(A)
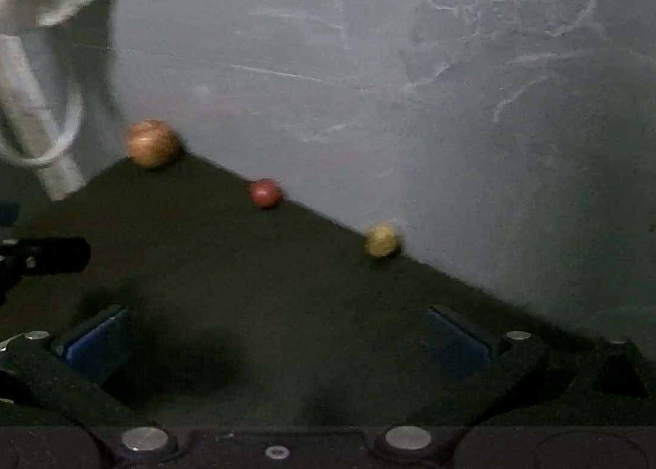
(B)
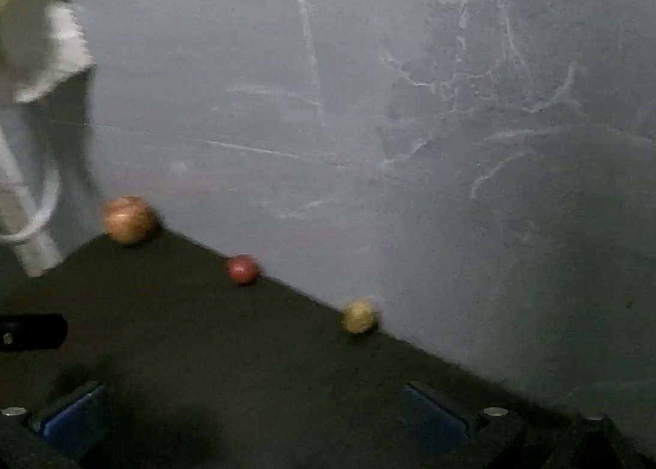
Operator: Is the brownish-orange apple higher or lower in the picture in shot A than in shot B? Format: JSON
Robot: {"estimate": "higher"}
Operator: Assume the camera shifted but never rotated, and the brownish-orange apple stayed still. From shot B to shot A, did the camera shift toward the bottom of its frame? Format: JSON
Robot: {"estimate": "yes"}
